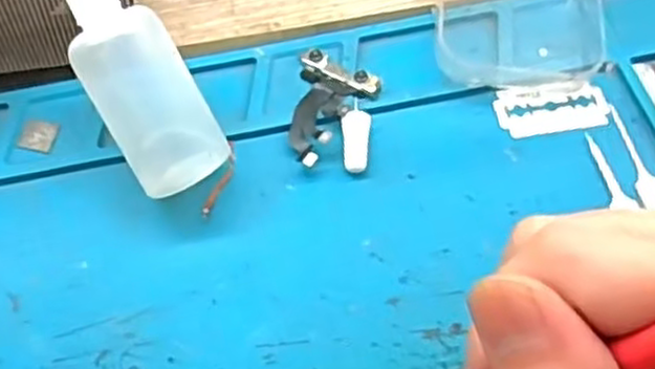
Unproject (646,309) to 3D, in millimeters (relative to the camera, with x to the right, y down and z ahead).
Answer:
(61, 24, 162)

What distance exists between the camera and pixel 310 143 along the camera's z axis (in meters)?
0.296

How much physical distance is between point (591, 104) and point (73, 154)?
0.668 ft

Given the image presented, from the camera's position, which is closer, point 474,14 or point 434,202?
point 434,202

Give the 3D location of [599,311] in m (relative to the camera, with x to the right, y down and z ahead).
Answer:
(0.054, 0.025, 0.165)

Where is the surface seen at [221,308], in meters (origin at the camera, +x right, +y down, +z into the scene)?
(-0.037, 0.044, 0.271)

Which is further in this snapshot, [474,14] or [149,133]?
[474,14]

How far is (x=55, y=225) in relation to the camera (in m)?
0.279

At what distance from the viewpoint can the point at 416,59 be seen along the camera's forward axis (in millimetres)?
320

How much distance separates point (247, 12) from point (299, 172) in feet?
0.291

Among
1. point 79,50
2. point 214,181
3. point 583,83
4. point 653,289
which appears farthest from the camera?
point 583,83

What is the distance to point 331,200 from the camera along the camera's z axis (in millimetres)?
293

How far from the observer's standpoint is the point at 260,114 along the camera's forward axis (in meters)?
0.306

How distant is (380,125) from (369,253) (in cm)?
5.3

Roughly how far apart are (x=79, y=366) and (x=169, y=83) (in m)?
0.102

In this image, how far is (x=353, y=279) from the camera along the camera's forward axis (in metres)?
0.279

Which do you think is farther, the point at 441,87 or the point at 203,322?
the point at 441,87

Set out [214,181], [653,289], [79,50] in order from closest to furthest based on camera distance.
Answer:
[653,289]
[79,50]
[214,181]

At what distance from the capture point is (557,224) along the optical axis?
6.90 inches

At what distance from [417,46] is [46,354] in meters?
0.188

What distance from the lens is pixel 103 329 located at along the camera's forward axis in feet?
0.867

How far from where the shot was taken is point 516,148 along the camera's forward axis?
1.010 feet

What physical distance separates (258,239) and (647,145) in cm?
15.1
